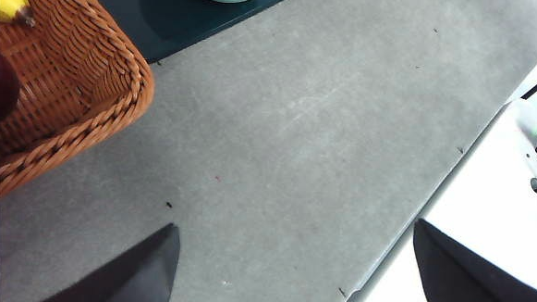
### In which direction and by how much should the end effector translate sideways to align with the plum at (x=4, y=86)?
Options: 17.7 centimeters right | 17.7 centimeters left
17.7 centimeters left

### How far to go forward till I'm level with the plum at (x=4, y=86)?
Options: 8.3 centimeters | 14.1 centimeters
14.1 centimeters

